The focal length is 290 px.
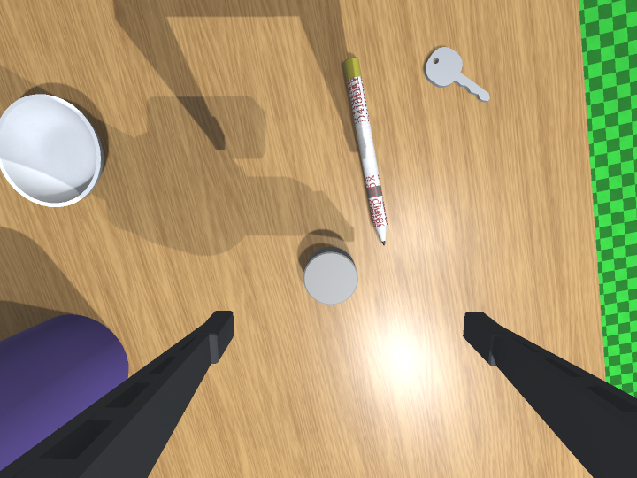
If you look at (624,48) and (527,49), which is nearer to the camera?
(527,49)

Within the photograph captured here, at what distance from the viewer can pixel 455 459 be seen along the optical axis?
253 millimetres

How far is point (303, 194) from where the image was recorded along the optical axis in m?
0.222

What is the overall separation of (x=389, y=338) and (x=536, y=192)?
159 millimetres

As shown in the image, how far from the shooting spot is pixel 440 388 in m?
0.243

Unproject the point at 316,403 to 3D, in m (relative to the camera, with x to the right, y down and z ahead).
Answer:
(-0.002, 0.144, 0.250)

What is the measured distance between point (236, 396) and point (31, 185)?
233 millimetres

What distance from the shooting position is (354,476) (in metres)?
0.260

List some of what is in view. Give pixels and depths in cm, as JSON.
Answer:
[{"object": "key", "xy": [450, 73], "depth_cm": 20.1}, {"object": "bowl", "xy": [49, 150], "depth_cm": 22.1}, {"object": "pen", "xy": [366, 145], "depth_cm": 20.5}, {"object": "cylinder", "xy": [330, 275], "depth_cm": 20.9}]

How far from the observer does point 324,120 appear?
21.3cm

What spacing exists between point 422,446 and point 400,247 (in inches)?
7.11

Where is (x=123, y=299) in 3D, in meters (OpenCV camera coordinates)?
(-0.165, 0.051, 0.242)

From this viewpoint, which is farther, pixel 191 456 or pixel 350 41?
pixel 191 456

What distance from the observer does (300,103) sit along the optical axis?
212mm

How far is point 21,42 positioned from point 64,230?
0.467 ft

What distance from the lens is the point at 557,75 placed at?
0.202 m

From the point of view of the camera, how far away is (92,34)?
0.691 feet

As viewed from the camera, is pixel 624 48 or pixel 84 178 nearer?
pixel 84 178
